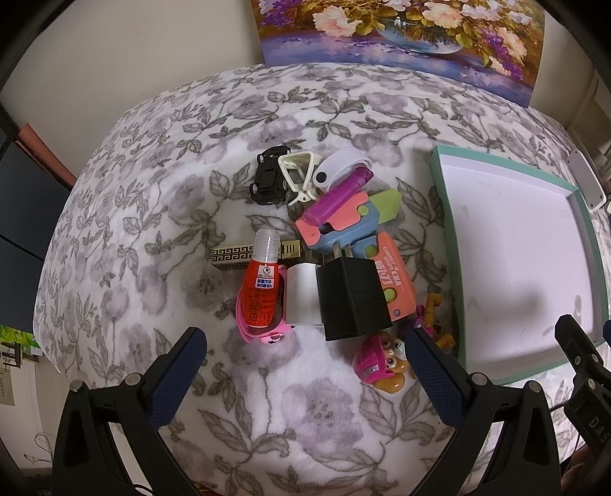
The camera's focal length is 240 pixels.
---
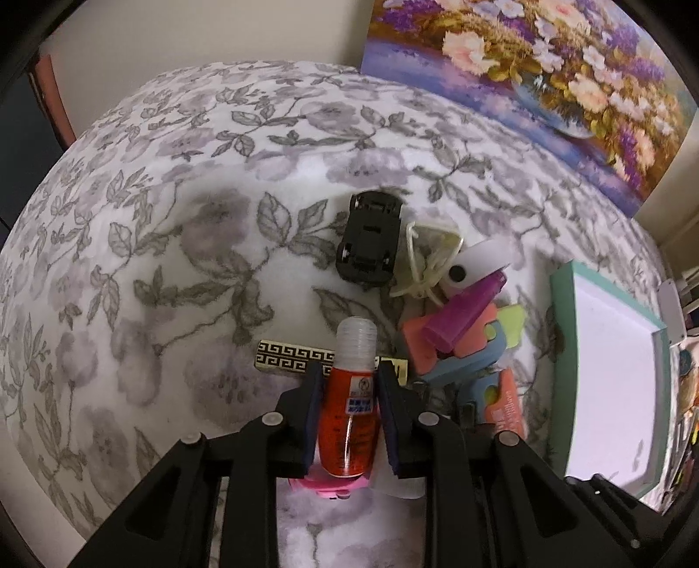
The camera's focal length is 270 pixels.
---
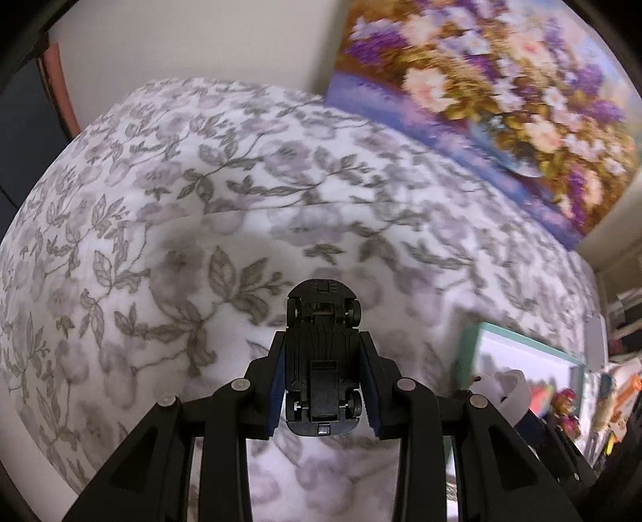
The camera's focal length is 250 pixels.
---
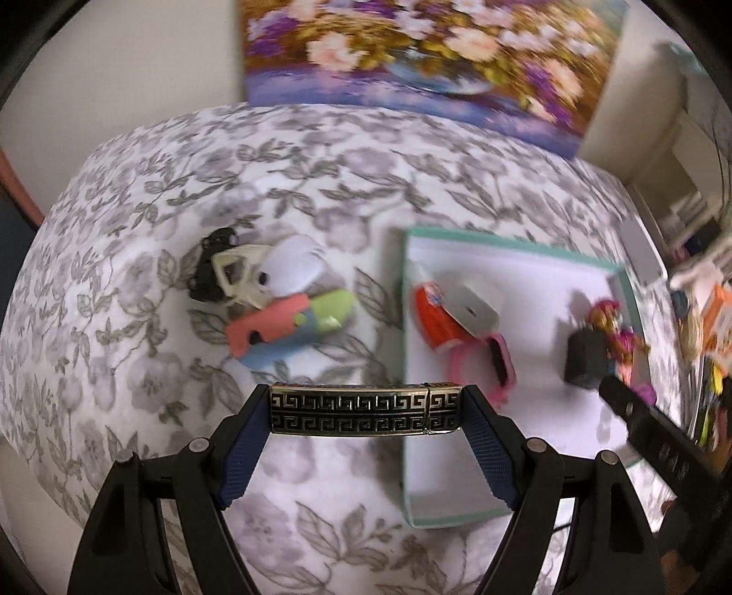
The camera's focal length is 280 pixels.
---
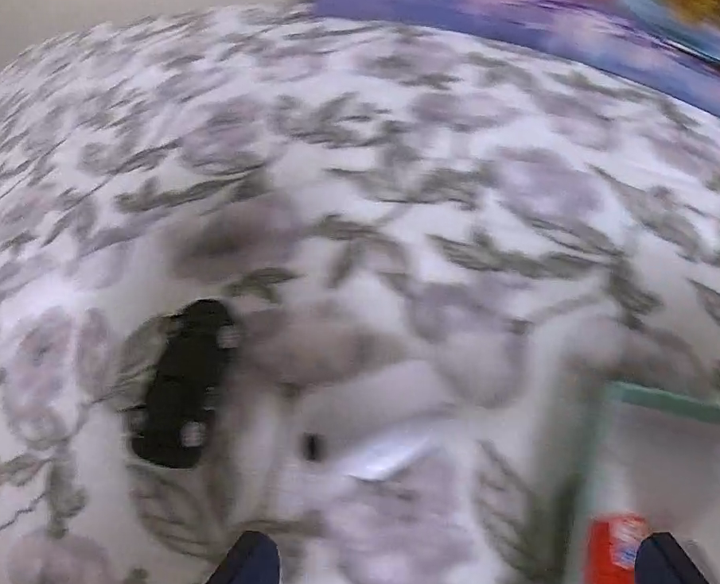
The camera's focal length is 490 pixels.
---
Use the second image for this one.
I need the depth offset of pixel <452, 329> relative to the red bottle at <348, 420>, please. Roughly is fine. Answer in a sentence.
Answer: I'd say 25 millimetres.
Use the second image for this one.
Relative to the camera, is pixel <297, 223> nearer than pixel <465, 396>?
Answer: No.
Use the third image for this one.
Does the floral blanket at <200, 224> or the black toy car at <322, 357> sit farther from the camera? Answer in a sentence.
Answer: That would be the floral blanket.
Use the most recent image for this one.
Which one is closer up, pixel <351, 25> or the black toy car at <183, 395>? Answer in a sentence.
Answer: It looks like the black toy car at <183, 395> is nearer.
